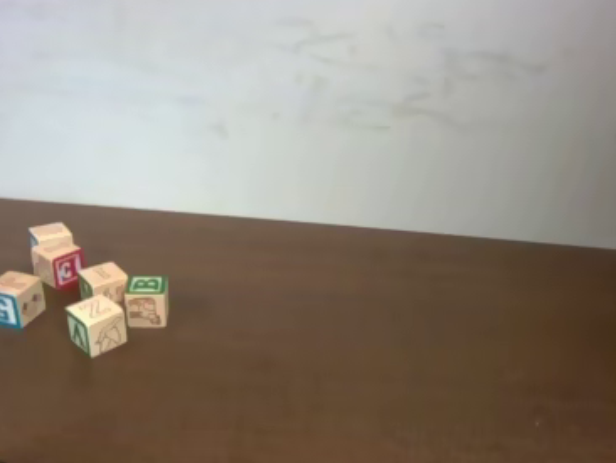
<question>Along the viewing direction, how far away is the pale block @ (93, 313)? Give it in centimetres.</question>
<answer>38.5 centimetres.</answer>
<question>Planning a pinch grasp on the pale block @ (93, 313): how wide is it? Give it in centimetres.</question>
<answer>4.0 centimetres.</answer>
